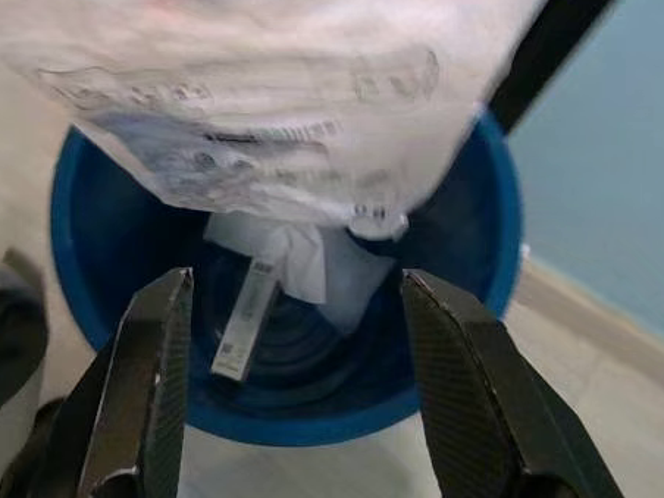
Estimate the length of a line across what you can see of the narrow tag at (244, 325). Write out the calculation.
Real size ≈ 11.8 cm
Edges: (227, 376), (267, 263)
Size in pixels = √((267 − 227)² + (376 − 263)²) = 120 px
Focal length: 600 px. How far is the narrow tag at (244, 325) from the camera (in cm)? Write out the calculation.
Depth = focal length × real size ÷ size in pixels = 600 × 11.8 ÷ 120 = 59.0 cm
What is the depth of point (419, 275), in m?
0.108
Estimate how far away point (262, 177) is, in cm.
33.5
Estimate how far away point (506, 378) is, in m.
0.078
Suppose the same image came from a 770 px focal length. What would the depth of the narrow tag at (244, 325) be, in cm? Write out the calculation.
Depth = focal length × real size ÷ size in pixels = 770 × 11.8 ÷ 120 = 75.7 cm
